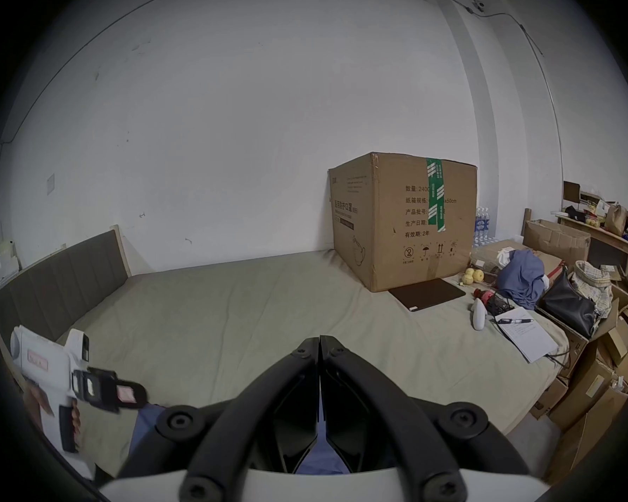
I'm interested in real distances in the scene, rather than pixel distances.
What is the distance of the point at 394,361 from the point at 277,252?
95.4 centimetres

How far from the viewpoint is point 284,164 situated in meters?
1.078

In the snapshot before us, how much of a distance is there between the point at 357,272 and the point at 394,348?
44.3 centimetres

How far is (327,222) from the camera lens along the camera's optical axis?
122.8cm

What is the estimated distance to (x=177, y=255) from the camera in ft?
3.623

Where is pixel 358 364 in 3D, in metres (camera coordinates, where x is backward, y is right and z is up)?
(-0.076, 0.019, -0.049)

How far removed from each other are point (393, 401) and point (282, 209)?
1.160m

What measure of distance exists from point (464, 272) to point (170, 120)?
182.3 centimetres

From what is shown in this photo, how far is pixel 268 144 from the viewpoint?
102.6 cm

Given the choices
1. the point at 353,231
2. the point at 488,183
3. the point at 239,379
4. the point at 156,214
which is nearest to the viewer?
the point at 239,379

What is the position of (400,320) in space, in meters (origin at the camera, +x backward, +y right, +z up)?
(-0.530, 0.253, -0.204)

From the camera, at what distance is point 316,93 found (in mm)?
962

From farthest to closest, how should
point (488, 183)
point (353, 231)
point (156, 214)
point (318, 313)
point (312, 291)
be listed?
1. point (488, 183)
2. point (156, 214)
3. point (353, 231)
4. point (312, 291)
5. point (318, 313)

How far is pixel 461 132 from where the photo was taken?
3.916 ft

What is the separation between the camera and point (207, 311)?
2.100 ft

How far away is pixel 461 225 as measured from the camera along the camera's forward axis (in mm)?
689

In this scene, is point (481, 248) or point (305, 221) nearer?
point (481, 248)

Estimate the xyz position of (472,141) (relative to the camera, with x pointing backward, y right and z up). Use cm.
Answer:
(-124.2, 141.2, 99.5)

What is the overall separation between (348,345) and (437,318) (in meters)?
0.292

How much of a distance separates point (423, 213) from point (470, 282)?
364 mm

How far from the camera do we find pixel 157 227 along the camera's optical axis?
1028mm

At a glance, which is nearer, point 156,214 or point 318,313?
point 318,313

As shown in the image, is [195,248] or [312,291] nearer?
[312,291]
